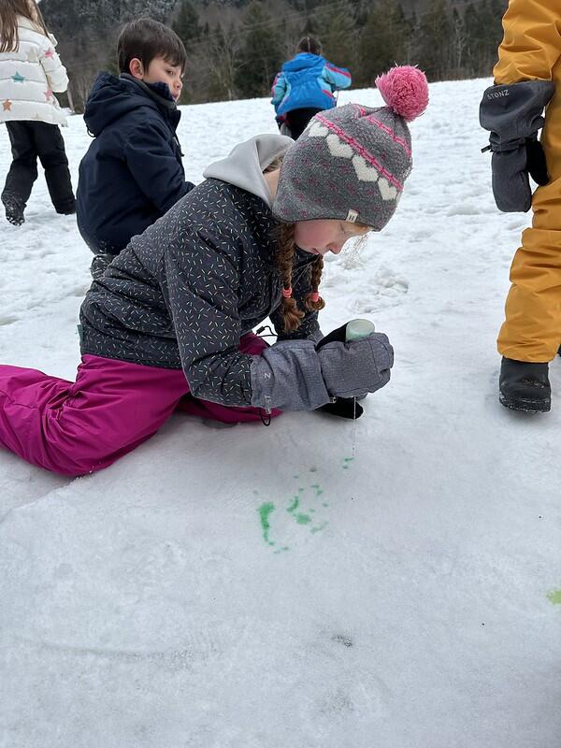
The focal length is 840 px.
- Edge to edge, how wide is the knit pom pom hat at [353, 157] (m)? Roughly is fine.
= 0.2
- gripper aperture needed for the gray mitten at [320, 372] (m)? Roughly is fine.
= 0.1
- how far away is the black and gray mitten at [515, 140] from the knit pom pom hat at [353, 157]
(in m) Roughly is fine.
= 0.4
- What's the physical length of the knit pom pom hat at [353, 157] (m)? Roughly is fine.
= 0.3
